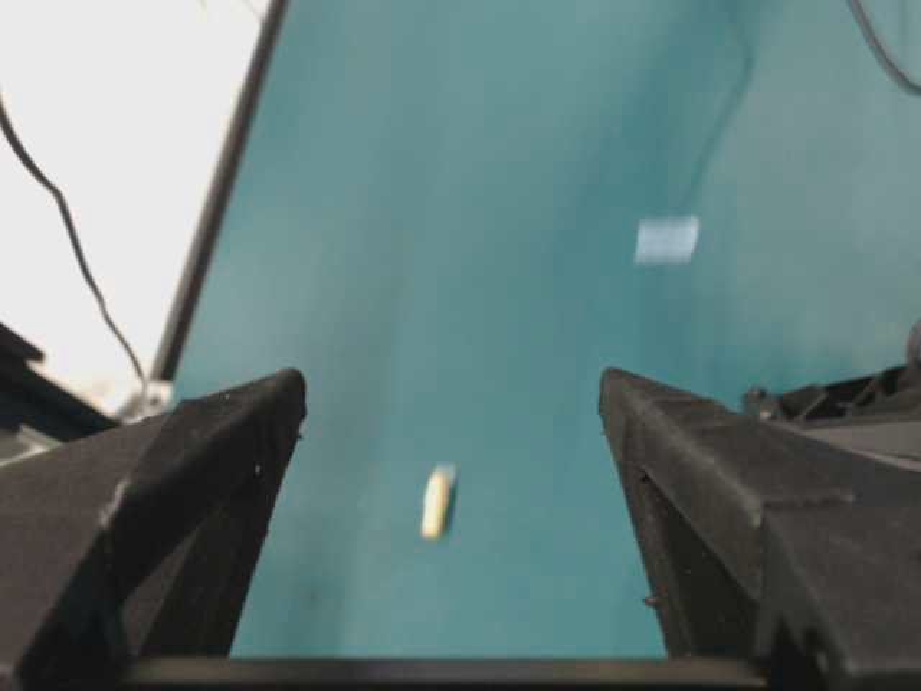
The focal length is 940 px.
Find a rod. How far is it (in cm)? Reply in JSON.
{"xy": [439, 501], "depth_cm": 39.7}
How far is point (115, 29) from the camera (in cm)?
51.4
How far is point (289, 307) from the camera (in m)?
0.442
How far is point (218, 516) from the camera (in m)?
0.131
